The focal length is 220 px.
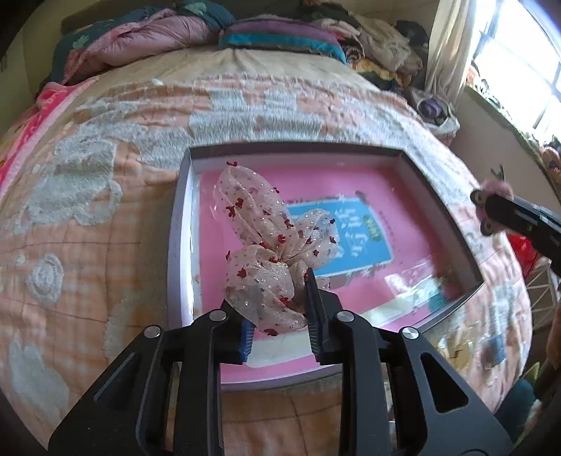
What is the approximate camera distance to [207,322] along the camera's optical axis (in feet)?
0.234

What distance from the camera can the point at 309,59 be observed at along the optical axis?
706 millimetres

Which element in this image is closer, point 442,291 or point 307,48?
point 442,291

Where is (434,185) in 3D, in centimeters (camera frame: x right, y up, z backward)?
(27.4, 6.8, -30.7)

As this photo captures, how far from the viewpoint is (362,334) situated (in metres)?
0.064

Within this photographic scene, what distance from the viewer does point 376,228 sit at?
0.727ft

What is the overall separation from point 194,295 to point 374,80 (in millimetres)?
1678

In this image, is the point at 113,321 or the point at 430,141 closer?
the point at 113,321

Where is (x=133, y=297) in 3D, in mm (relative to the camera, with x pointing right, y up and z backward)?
(-126, -64, -147)

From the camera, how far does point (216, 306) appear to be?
158 mm

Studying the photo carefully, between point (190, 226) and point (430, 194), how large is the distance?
0.972ft

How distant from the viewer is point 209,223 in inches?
7.97

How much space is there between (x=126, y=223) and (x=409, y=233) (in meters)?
0.319

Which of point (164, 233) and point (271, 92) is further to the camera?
point (271, 92)

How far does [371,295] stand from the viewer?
179 millimetres

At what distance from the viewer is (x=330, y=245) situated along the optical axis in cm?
13.4

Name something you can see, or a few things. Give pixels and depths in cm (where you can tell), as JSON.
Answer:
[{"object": "sheer red-dotted bow", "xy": [267, 253]}, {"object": "shallow pink-floored tray", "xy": [410, 213], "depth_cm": 24.7}]

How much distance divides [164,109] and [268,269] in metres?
0.375
